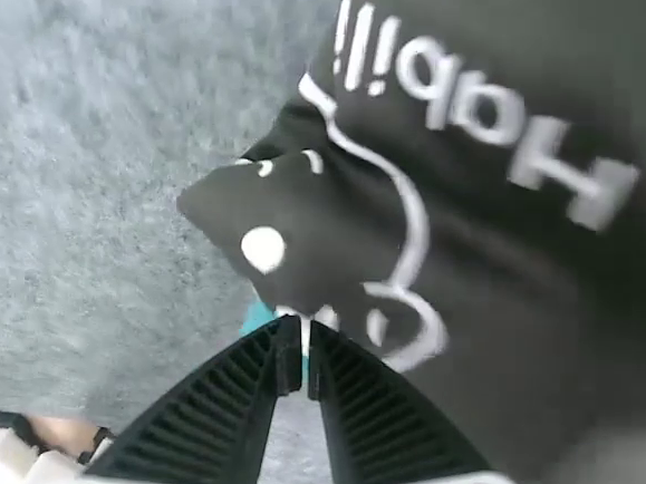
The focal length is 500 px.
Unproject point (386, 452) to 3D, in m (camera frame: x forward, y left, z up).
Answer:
(0.087, -0.011, -0.036)

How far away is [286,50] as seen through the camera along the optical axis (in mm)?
164

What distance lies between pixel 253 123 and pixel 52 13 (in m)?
0.07

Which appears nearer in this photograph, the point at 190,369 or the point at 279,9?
the point at 279,9

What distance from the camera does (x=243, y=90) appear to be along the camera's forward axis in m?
0.17

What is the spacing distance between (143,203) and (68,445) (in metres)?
0.15

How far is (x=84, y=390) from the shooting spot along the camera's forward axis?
23.5cm

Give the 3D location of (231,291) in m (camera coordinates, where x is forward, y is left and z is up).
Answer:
(0.204, 0.037, -0.020)

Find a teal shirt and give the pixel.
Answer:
(259,317)

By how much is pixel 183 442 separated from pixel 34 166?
14.4 centimetres

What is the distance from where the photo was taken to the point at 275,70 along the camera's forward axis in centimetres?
16.6

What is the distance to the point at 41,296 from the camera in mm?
214

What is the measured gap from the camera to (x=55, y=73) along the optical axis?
173mm

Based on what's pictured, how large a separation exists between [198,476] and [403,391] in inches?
1.67

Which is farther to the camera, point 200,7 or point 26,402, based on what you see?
point 26,402

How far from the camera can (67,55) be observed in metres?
0.17

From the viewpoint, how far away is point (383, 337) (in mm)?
139

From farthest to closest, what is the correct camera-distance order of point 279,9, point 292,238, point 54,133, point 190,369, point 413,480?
1. point 190,369
2. point 54,133
3. point 279,9
4. point 292,238
5. point 413,480
